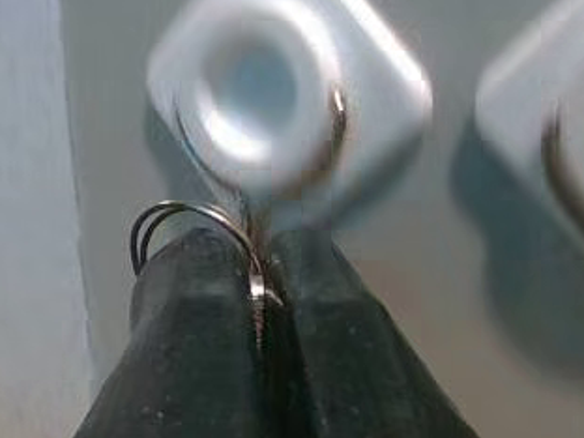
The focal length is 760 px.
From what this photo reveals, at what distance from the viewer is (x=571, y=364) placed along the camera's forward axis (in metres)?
0.109

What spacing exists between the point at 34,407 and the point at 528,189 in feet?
0.468

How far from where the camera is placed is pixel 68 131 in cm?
16.4

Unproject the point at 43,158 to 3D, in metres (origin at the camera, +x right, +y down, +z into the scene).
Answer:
(-0.058, -0.014, 0.171)

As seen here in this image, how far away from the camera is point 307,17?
0.114 metres

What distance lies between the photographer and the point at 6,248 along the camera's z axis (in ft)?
0.616

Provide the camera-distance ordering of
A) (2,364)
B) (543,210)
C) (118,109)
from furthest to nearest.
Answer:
(2,364), (118,109), (543,210)

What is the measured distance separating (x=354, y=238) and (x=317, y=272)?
3.5cm

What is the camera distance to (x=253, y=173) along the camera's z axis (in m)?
0.124

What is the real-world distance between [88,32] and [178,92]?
0.033 meters

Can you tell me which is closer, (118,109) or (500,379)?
(500,379)

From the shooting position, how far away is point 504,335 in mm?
114

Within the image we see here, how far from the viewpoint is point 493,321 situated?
0.115 meters

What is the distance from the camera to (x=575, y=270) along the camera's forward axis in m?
0.106

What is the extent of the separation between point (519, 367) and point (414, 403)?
51 millimetres

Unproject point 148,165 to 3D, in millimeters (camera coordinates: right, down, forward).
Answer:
(-29, -11, 148)

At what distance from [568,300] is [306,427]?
5.5 cm

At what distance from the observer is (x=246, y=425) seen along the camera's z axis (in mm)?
62

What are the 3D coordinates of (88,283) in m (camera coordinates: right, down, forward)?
(-0.047, 0.015, 0.171)

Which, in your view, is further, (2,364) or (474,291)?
(2,364)

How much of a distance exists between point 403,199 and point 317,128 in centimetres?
1.7

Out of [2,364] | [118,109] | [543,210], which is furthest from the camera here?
[2,364]

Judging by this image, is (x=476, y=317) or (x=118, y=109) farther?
(x=118, y=109)
